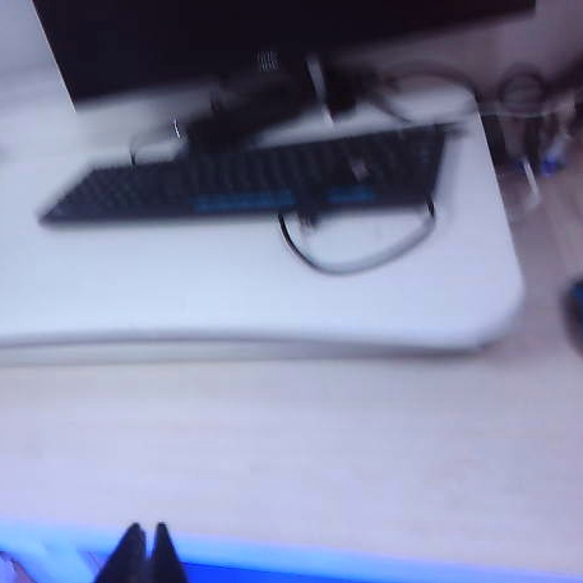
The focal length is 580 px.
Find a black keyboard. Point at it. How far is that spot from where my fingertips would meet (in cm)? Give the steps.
Where the fingertips would meet: pixel (152, 530), depth ~ 9.6 cm
Black keyboard: pixel (382, 169), depth ~ 53.8 cm
Forward = object depth - fingertip depth = 53.8 - 9.6 = 44.2 cm
Right of the fingertips ~ 17.2 cm
Down from the fingertips ~ -16.2 cm
Straight-line distance = sqrt(forward**2 + right**2 + down**2) = sqrt(44.2**2 + 17.2**2 + (-16.2)**2) = 50.1 cm
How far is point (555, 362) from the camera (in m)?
0.411
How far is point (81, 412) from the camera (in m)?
0.504
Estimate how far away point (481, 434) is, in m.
0.382
